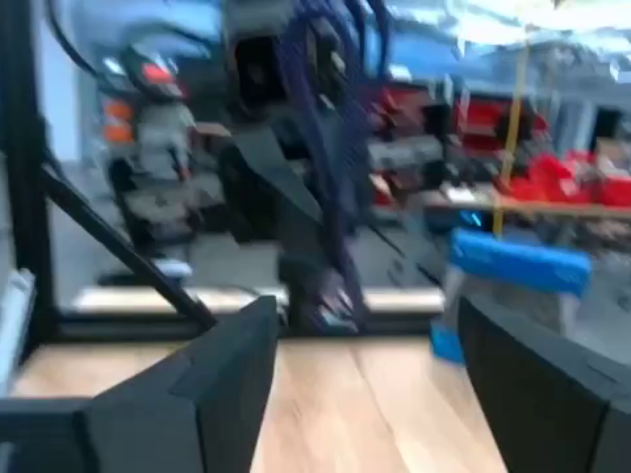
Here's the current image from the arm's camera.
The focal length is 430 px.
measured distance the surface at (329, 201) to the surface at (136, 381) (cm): 13.3
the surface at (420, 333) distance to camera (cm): 67.4
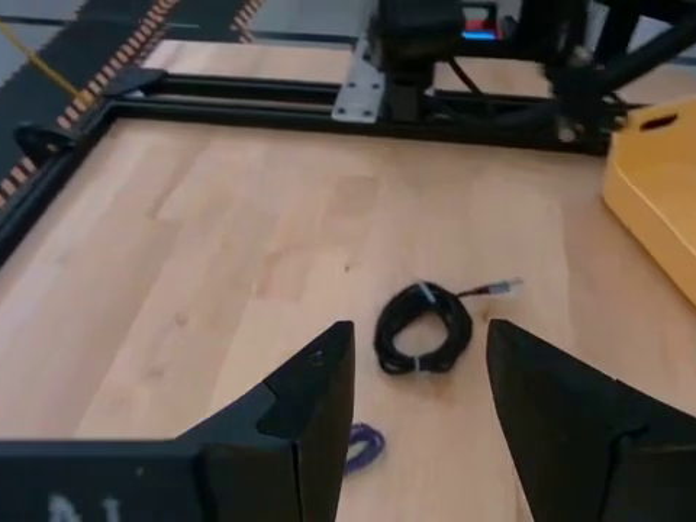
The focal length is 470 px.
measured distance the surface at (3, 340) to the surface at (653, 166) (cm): 63.4
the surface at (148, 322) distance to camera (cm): 42.2
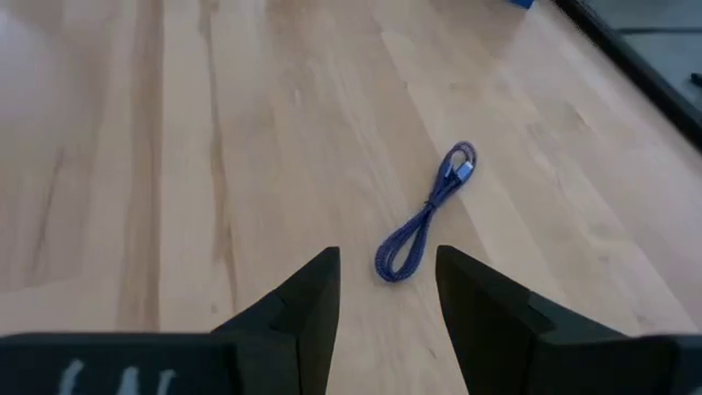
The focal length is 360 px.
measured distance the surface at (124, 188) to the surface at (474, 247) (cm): 26.8
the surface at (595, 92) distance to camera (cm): 41.3
